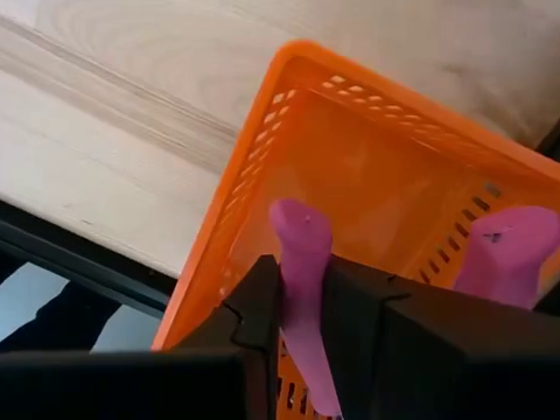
**Question:** Tell me the distance from the viewpoint to the orange tray at (359, 153). Give it in cm. No need to be exact.
**Answer:** About 17 cm.

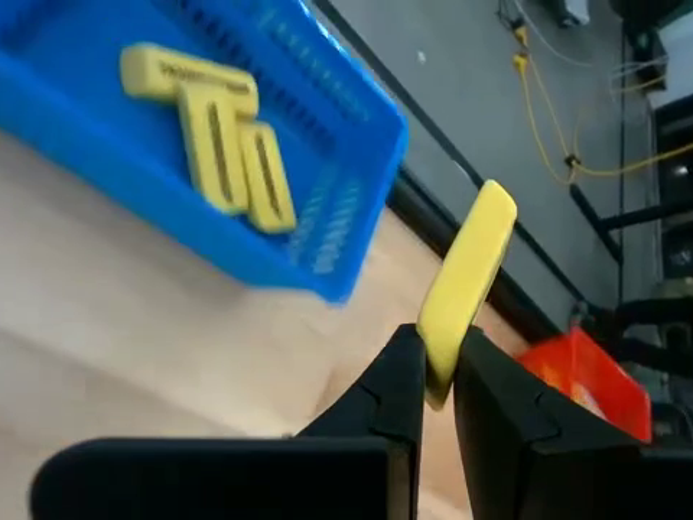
**Question:** Tell me the distance from the viewpoint to the thin yellow stick at (468, 282). Give it in cm. No need to be exact.
**Answer:** About 11 cm.

